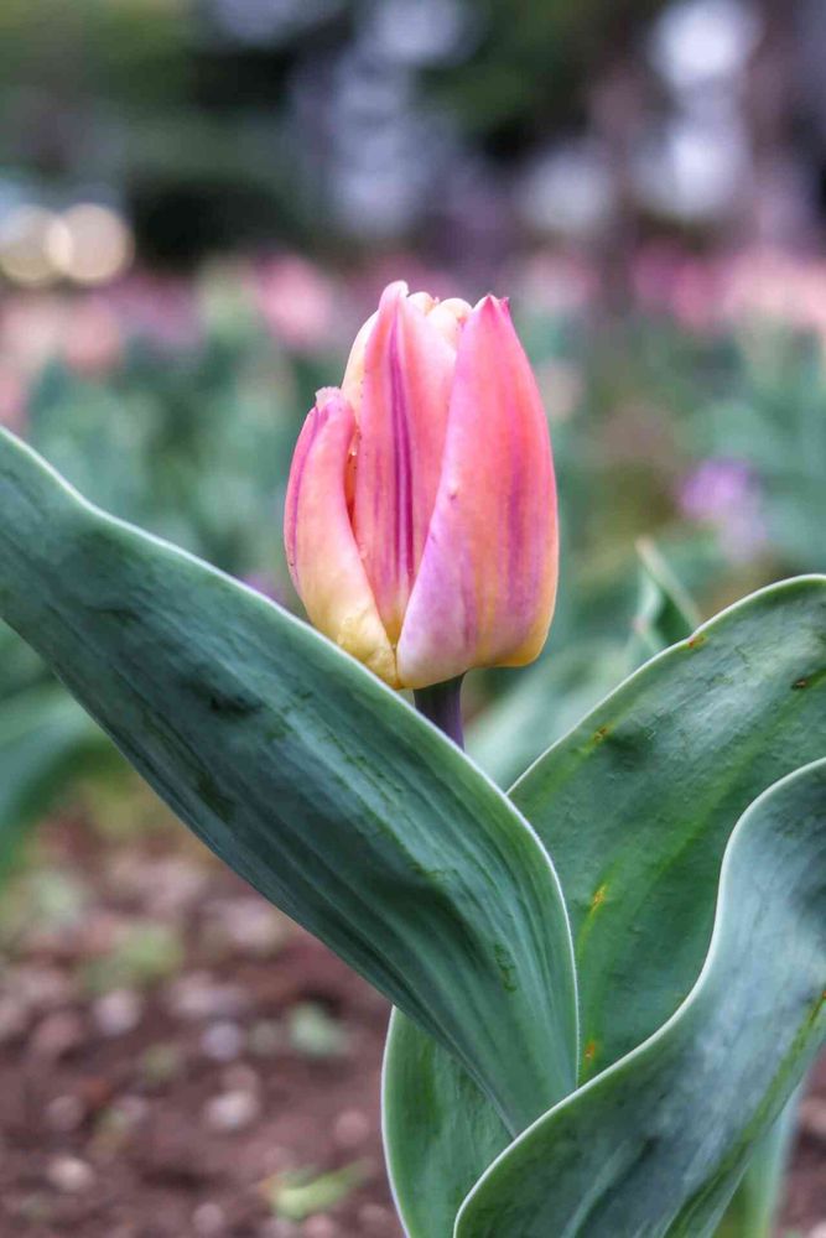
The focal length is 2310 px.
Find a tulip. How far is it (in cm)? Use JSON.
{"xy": [426, 498], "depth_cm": 33.7}
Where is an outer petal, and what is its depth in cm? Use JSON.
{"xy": [486, 516], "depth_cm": 33.4}
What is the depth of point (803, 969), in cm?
33.9
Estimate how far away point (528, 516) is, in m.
0.338
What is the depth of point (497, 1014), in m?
0.345
